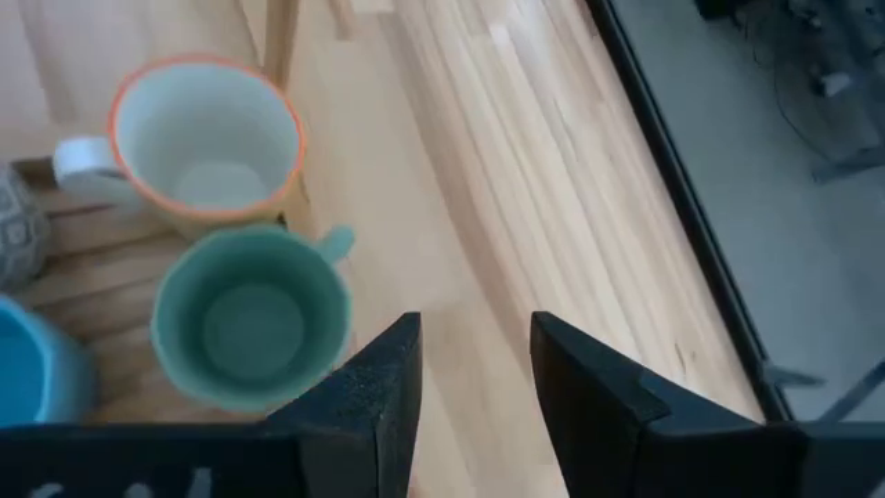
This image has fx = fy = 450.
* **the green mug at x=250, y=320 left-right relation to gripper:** left
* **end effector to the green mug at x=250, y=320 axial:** 0.167 metres
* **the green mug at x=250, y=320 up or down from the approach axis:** down
